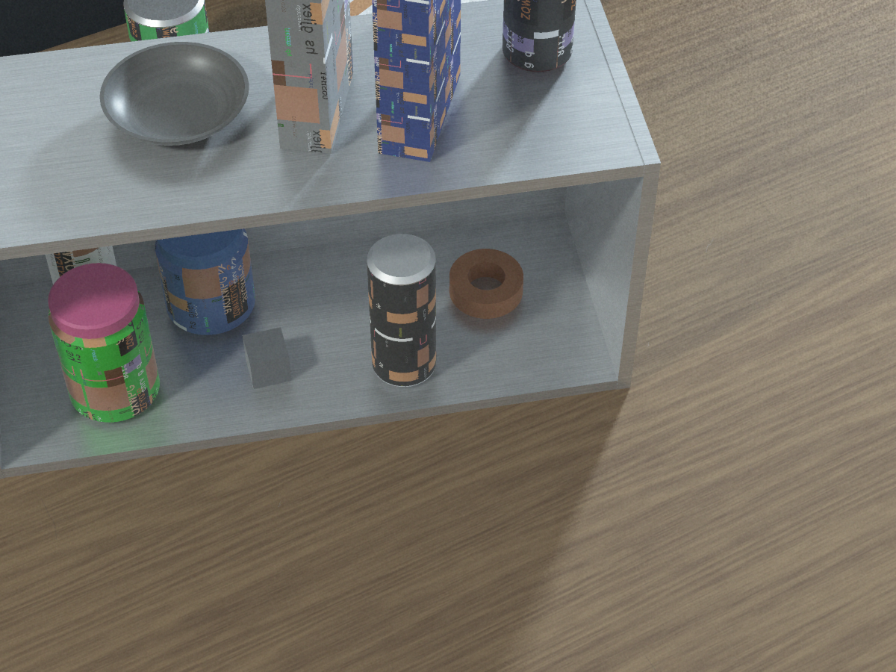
**Question:** What distance is there between the jar at (207, 281) and point (13, 476)? In centimetres, please. Return JSON.
**Answer:** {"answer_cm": 22}

**Question:** Where along the depth axis is the block at (266, 358), counting from the camera? In centimetres, please. Return JSON.
**Answer:** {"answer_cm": 138}

**Question:** checking depth order, the jar at (207, 281) or point (670, 26) nearer the camera? Return JSON.
**Answer:** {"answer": "jar at (207, 281)"}

